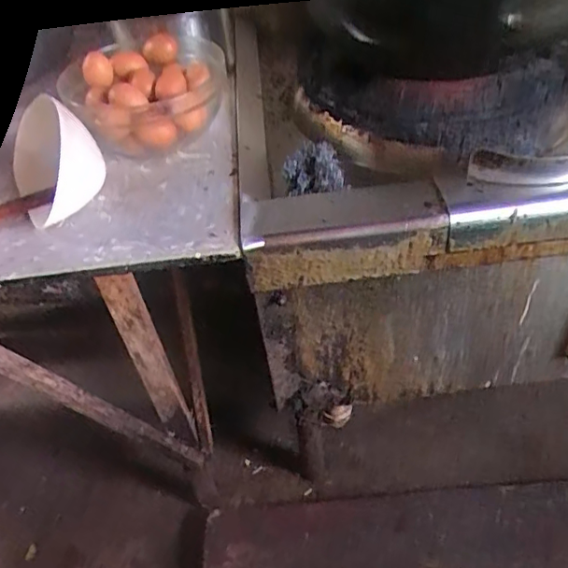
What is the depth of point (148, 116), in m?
0.741
